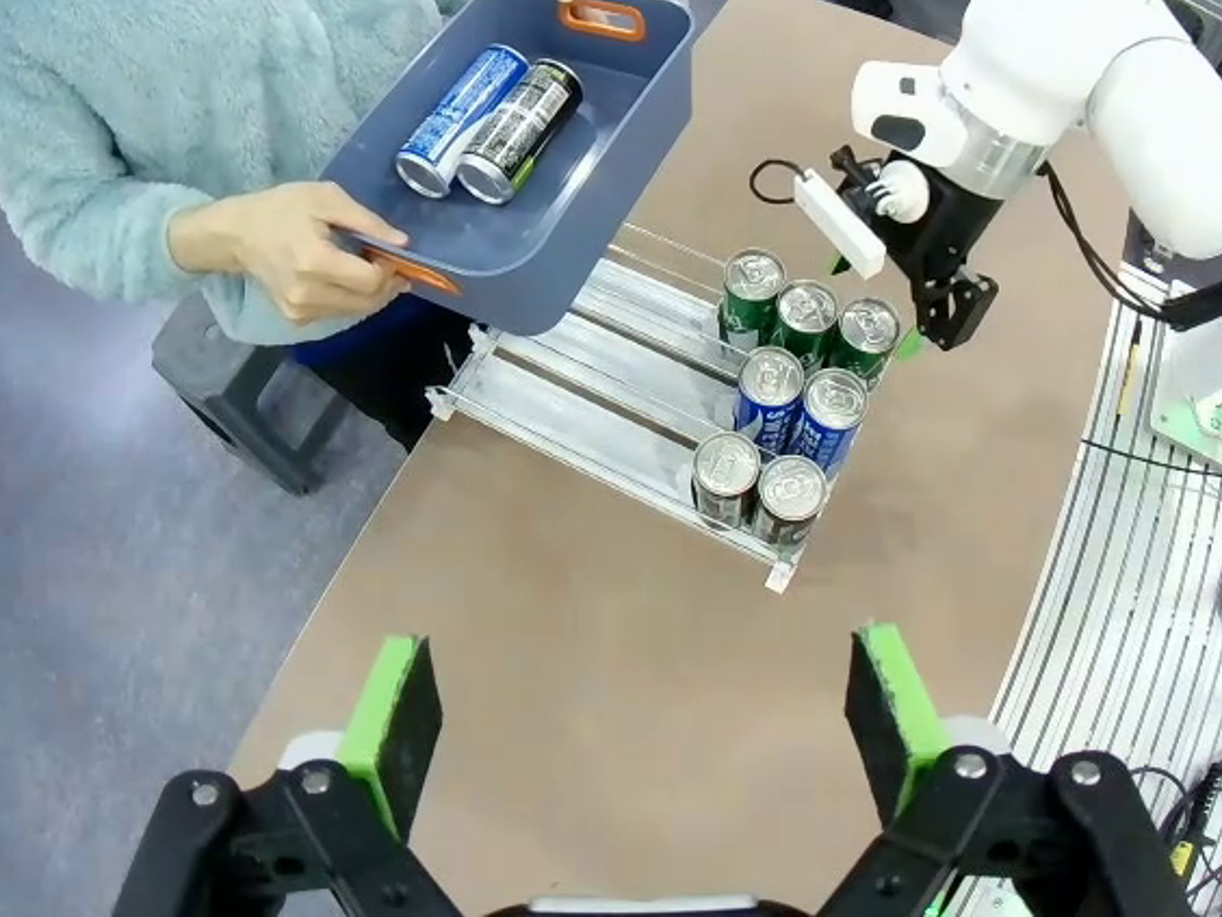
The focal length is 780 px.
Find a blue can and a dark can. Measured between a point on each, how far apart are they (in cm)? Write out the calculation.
Blue can: at (837, 395), depth ~ 58.5 cm
Dark can: at (807, 308), depth ~ 62.0 cm
Gap in the image plane ~ 7.2 cm
Depth gap = 62.0 - 58.5 = 3.5 cm
Total distance = sqrt(gap in the image plane**2 + depth gap**2) = sqrt(7.2**2 + 3.5**2) = 8.0 cm
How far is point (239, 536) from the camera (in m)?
1.65
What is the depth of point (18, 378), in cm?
190.1
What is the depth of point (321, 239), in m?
0.47
